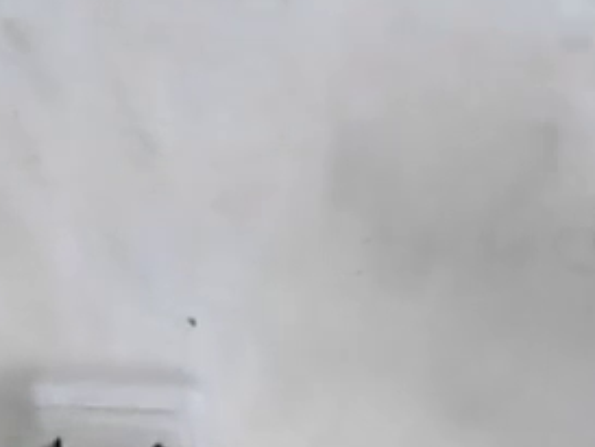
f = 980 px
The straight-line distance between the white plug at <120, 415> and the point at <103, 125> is 49 mm.
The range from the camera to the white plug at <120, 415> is 163 mm.
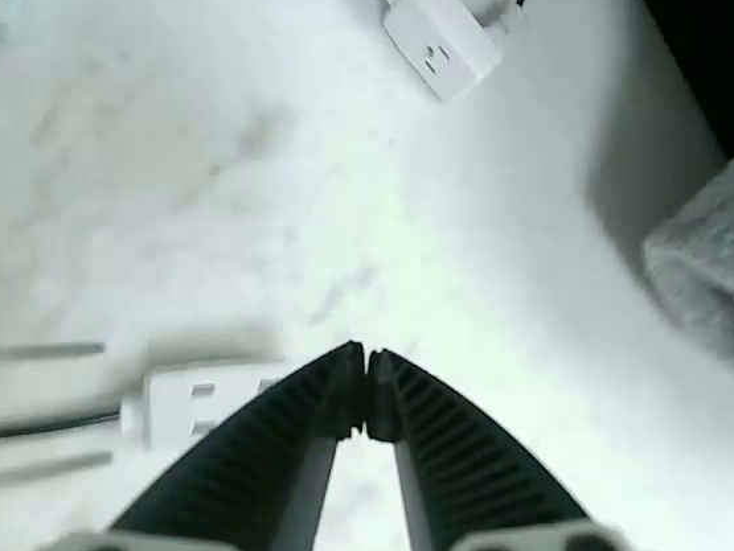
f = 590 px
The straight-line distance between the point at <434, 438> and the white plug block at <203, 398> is 141 mm.
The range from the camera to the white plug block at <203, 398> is 223 mm.
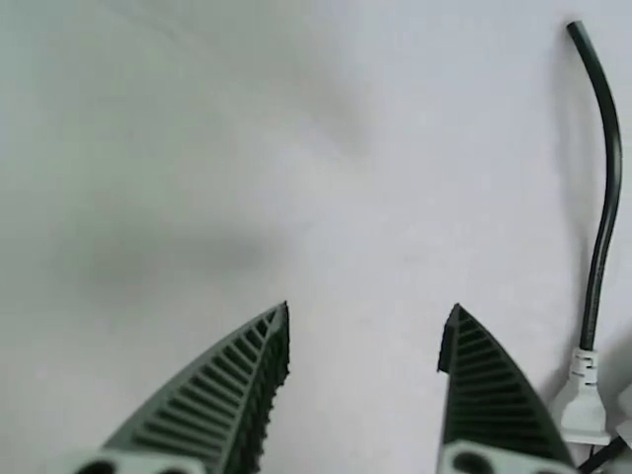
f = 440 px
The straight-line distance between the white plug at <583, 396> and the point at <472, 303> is 57 mm.
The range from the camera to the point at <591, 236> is 174 mm.
